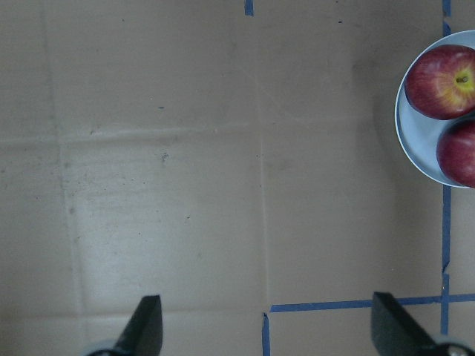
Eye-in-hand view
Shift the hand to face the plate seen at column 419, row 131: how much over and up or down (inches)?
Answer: right by 8.1 inches, then up by 3.3 inches
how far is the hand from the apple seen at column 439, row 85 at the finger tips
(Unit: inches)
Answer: about 12.2 inches
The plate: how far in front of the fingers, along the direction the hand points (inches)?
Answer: about 10.6 inches
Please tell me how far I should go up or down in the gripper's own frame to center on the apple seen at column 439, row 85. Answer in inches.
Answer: up by 5.1 inches
